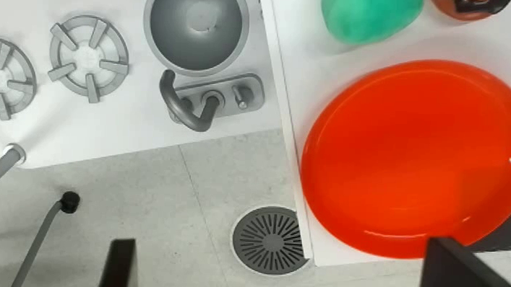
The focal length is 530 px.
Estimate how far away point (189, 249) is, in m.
1.595
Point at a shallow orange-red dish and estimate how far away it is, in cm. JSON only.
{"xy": [416, 166], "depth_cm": 45.9}
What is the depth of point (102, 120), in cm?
92.4
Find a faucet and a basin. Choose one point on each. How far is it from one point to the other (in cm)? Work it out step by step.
Faucet: at (178, 105), depth: about 71.4 cm
Basin: at (195, 6), depth: about 83.2 cm
Difference in the image plane: about 17.8 cm
Depth difference = 83.2 - 71.4 = 11.8 cm
Total distance = sqrt(difference in the image plane^2 + depth difference^2) = sqrt(17.8^2 + 11.8^2) = 21.4 cm
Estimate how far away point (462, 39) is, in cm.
41.3
